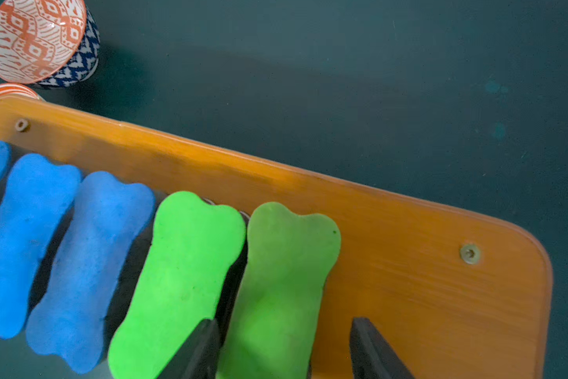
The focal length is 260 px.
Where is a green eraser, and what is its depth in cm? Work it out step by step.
Location: (294, 244)
Edge pixels: (234, 307), (316, 325)
Size in pixels = √((316 − 234)² + (325 − 307)²) = 84 px
Actual size ≈ 2.9 cm
Distance from the camera = focal length × actual size / size in pixels = 260 × 2.9 / 84 = 9.0 cm
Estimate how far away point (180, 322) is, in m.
0.103
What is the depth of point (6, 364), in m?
0.275
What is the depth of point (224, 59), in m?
0.315
